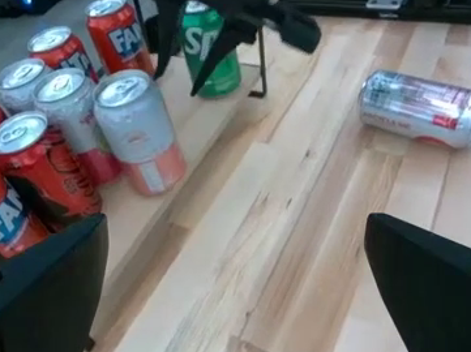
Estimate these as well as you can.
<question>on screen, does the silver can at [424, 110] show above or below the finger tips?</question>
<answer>The silver can at [424, 110] appears above the finger tips in the photo.</answer>
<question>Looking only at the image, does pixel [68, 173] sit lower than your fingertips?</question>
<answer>No.</answer>
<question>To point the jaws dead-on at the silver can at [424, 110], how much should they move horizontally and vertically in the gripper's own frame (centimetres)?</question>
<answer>The in-plane displacement from the gripper axis to the silver can at [424, 110] amounts to 22.8 centimeters to the right and 4.9 centimeters down.</answer>
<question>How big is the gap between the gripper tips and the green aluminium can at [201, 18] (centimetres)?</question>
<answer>The straight-line distance between the gripper tips and the green aluminium can at [201, 18] is 39.5 centimeters.</answer>
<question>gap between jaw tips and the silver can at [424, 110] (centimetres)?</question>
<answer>The separation between the fingertips and the silver can at [424, 110] measures 41.4 centimeters.</answer>
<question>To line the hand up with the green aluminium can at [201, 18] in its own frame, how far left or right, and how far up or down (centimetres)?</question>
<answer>The in-plane displacement from the gripper axis to the green aluminium can at [201, 18] amounts to 0.9 centimeters to the left and 4.1 centimeters up.</answer>
